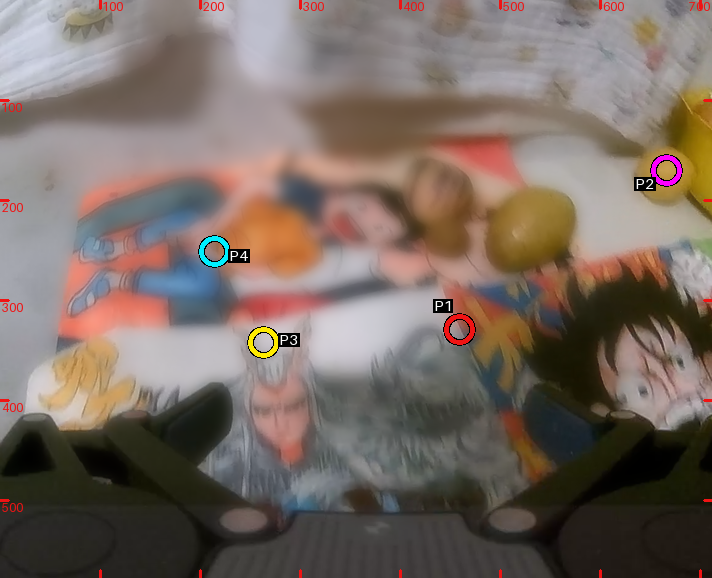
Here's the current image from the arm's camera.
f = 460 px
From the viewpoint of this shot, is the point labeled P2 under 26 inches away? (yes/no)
yes

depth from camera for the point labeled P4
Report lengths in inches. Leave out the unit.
12

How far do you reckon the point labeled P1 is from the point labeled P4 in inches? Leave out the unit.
7

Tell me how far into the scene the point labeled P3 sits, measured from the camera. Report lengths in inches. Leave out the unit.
10

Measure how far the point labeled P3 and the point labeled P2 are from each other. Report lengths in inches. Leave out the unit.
16

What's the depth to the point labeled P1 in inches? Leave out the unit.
10

